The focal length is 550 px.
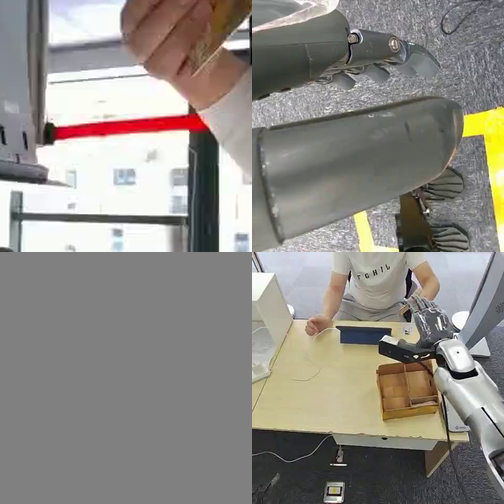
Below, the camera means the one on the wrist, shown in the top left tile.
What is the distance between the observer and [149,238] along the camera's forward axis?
132.85 inches

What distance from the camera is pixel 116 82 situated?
3.784 metres

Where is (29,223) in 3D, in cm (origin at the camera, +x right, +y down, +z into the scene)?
(-66.2, 66.8, 365.0)

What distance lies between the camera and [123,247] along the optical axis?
11.215 feet

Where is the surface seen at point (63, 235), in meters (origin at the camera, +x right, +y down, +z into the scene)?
(-0.419, 0.725, 3.566)

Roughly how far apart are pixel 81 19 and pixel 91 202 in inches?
46.67

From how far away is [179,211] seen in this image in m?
3.358

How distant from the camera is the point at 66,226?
140.36 inches

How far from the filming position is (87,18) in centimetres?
306.0

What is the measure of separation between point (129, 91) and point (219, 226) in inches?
44.89

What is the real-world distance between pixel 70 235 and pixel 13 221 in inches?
16.66

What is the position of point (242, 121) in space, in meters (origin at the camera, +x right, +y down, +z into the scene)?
(0.160, -0.005, 0.780)

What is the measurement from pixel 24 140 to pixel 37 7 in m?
0.444

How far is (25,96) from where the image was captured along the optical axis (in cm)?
136.9

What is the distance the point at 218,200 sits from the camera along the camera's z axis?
3189 millimetres

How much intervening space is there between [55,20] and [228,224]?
59.30 inches

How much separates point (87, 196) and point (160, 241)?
22.34 inches

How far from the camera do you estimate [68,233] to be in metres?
3.554
